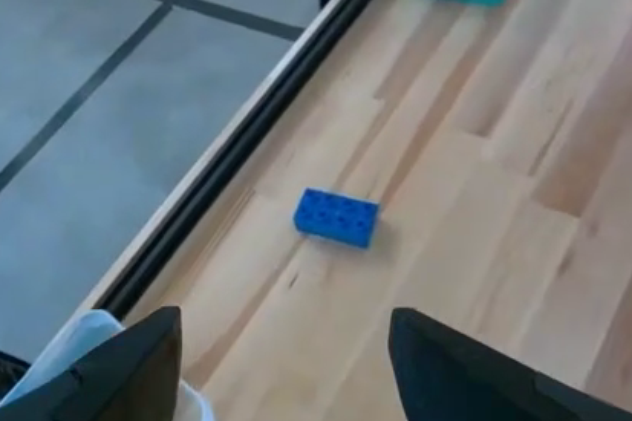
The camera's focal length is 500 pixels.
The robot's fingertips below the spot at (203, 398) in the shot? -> No.
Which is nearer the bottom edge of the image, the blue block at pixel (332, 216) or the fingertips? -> The fingertips.
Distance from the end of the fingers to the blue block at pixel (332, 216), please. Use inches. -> 12 inches.
